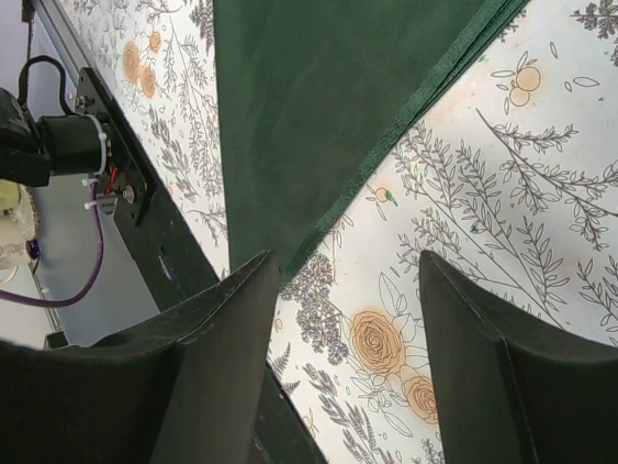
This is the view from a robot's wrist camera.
jaw tip to the dark green napkin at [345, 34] distance (cm): 14
